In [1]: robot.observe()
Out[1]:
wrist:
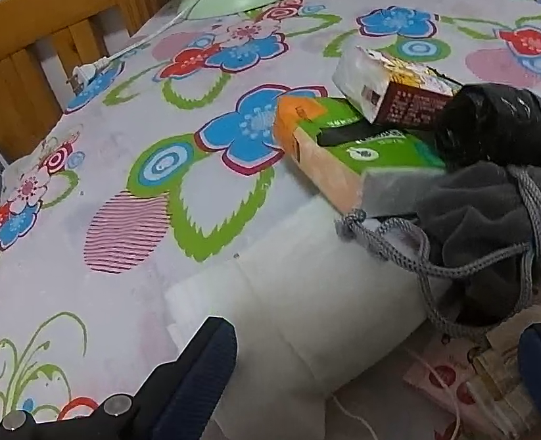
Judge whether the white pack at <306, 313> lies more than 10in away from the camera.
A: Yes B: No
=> B
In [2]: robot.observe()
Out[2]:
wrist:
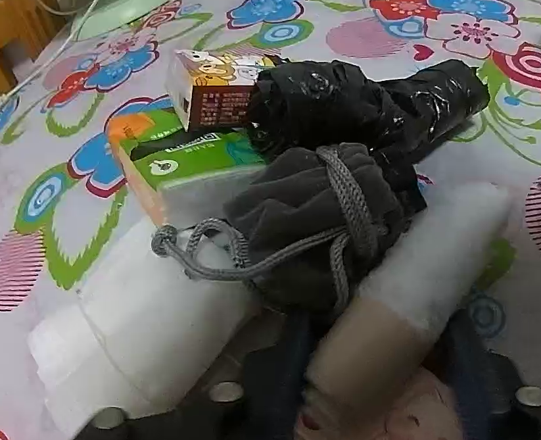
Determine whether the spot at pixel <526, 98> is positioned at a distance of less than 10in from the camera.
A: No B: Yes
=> B
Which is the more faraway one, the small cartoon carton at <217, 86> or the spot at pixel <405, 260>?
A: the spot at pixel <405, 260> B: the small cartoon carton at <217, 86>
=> B
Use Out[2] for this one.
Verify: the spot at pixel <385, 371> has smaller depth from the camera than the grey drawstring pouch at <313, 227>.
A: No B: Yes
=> B
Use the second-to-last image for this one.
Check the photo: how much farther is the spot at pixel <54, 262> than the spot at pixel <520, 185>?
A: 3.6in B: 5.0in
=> A
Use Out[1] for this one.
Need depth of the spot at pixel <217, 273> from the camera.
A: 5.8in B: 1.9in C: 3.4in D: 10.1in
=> A
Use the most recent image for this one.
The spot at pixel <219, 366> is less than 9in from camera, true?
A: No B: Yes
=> B
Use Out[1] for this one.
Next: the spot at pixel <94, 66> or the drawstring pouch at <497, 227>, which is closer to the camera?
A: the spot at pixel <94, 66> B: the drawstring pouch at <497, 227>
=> B
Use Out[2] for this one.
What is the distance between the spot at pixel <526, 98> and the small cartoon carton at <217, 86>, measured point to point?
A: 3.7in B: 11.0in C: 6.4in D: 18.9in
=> C
